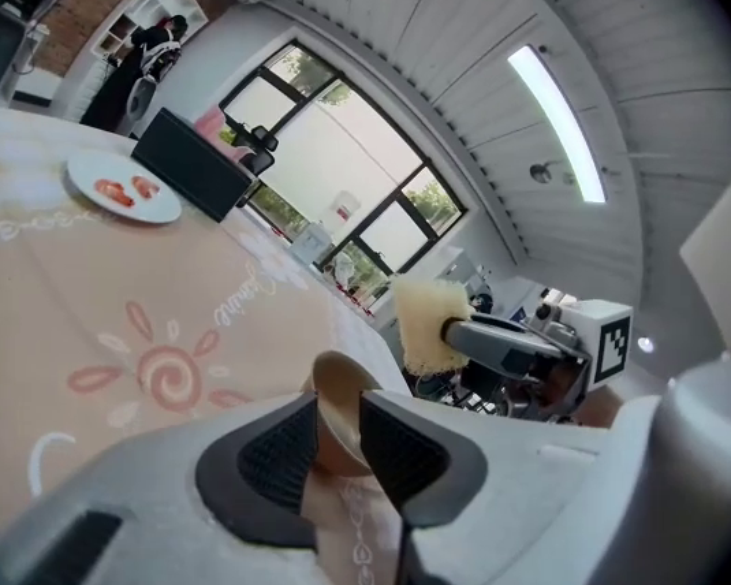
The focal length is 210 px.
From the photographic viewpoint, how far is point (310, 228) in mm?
2103

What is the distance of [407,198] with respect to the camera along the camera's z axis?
2.808m

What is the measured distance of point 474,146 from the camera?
7.204 feet

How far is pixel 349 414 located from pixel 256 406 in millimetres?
154

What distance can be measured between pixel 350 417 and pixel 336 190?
9.444ft

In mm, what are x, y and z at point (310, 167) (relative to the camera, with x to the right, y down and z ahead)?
(-701, -1684, 2453)

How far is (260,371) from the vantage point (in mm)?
162

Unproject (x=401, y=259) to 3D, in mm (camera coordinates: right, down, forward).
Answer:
(534, -499, 3067)

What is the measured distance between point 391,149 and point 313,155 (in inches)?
42.85

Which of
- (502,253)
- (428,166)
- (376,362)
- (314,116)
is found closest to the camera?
(376,362)

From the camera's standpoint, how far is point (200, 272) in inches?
7.16

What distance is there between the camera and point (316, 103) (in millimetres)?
2179

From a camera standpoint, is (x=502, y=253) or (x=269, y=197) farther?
(x=502, y=253)

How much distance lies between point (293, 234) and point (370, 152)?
1.579 meters

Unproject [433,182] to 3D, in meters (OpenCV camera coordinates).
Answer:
(1.031, -1.609, 2.804)

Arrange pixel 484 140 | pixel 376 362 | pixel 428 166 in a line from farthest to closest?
1. pixel 428 166
2. pixel 484 140
3. pixel 376 362

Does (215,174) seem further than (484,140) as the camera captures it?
No

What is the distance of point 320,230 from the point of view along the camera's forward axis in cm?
212.1

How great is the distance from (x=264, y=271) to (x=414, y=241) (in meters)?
2.933

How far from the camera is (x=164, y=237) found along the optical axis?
0.532 feet

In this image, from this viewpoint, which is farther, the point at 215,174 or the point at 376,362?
the point at 376,362

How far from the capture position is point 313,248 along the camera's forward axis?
2.165 metres

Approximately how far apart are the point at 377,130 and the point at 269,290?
10.347ft
